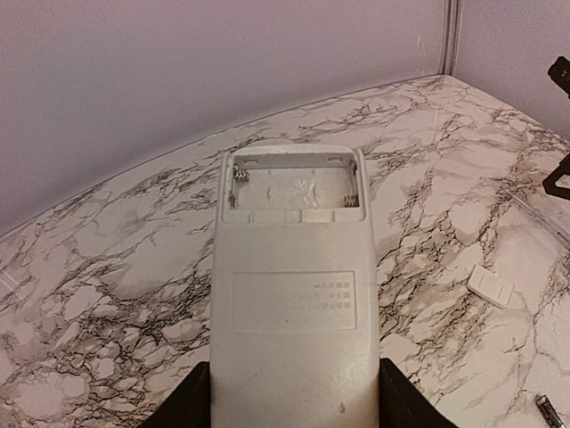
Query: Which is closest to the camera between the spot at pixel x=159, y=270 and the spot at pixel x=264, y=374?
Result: the spot at pixel x=264, y=374
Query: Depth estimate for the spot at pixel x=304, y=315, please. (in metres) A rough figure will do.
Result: 0.09 m
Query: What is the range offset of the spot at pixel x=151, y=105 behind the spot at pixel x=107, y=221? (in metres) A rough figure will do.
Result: 0.07 m
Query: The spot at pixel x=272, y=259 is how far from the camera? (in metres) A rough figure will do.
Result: 0.09 m
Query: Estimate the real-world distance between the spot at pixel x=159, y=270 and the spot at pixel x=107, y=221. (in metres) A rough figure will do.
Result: 0.15 m
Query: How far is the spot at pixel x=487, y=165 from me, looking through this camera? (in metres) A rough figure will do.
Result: 0.37 m
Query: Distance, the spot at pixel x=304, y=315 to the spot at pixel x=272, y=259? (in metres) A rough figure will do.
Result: 0.02 m
